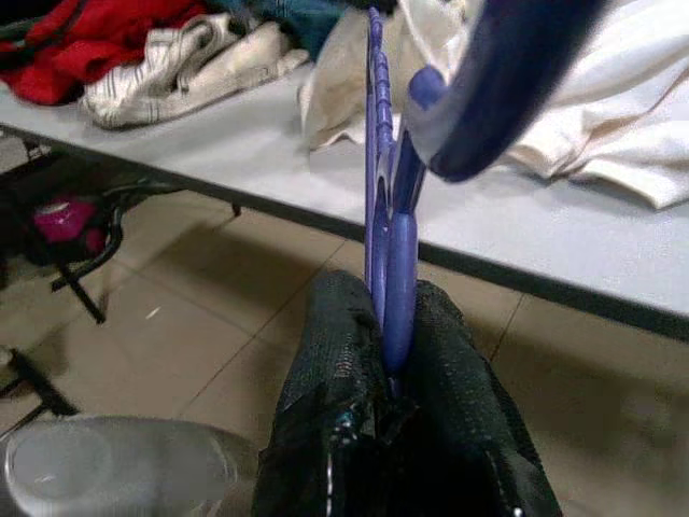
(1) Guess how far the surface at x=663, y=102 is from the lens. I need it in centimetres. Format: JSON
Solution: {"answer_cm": 24}
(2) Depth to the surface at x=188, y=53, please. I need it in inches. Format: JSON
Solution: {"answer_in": 18}
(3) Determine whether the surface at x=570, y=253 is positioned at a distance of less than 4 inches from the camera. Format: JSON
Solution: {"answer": false}
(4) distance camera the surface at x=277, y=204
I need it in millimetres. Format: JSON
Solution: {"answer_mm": 293}
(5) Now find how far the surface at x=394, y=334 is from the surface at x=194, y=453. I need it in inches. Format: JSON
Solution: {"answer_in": 14}
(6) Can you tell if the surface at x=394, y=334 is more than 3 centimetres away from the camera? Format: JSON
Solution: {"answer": true}
